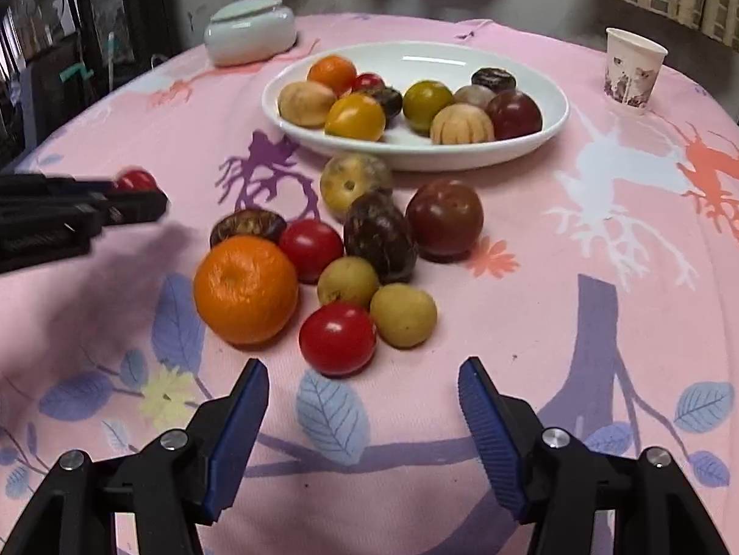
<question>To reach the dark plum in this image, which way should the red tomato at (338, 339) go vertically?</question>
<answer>up</answer>
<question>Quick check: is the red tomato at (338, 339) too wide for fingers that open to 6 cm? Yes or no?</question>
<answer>no</answer>
